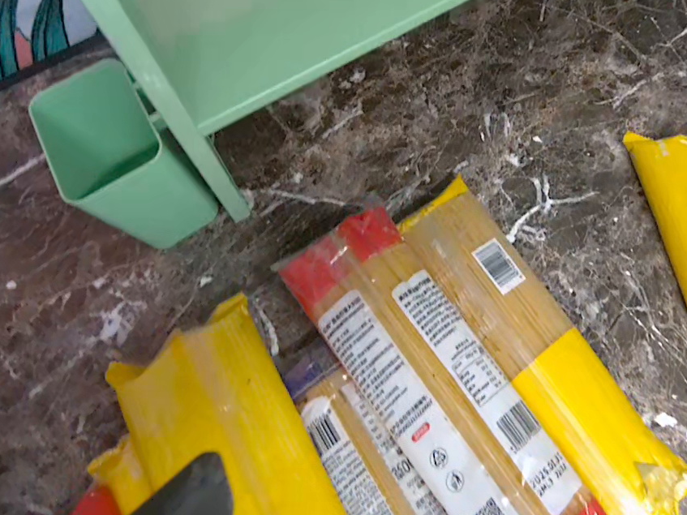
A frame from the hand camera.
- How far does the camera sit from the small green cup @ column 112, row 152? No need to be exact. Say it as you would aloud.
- forty-six centimetres
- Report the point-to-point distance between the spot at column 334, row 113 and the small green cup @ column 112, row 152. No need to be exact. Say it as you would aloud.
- seventeen centimetres
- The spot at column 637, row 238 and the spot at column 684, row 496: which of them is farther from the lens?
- the spot at column 637, row 238
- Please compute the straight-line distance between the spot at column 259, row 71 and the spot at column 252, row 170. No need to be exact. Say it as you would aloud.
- thirteen centimetres
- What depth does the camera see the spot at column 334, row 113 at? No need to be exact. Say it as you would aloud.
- fifty centimetres
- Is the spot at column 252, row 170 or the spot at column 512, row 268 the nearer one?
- the spot at column 512, row 268
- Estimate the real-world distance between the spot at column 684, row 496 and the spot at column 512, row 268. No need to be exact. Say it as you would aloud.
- eighteen centimetres
